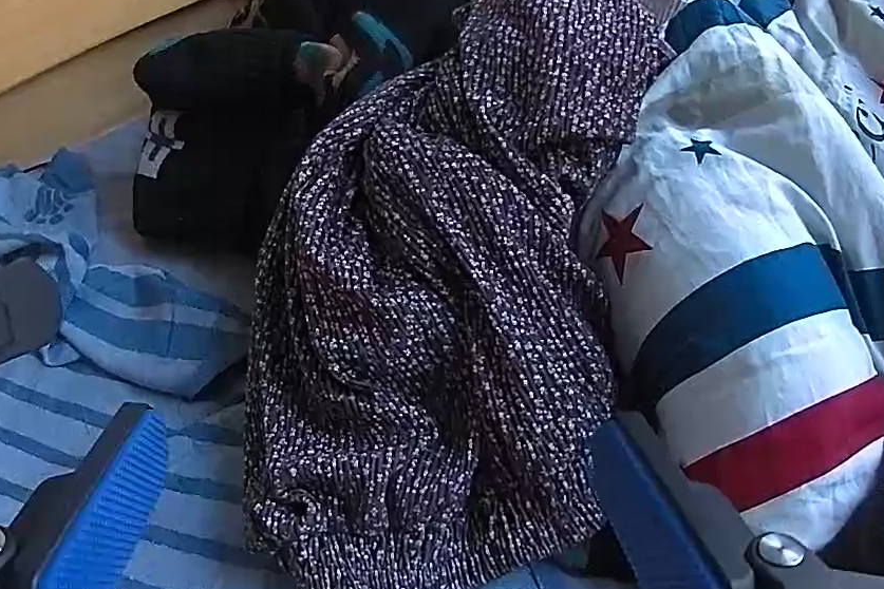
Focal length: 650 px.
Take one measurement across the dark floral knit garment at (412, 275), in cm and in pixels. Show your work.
Physical size ≈ 22.0 cm
Edge pixels: (260, 253), (605, 304)
Apparent size = √((605 - 260)² + (304 - 253)²) = 349 px
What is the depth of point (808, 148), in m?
0.344
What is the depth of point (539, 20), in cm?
38.6
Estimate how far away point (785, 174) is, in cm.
34.6
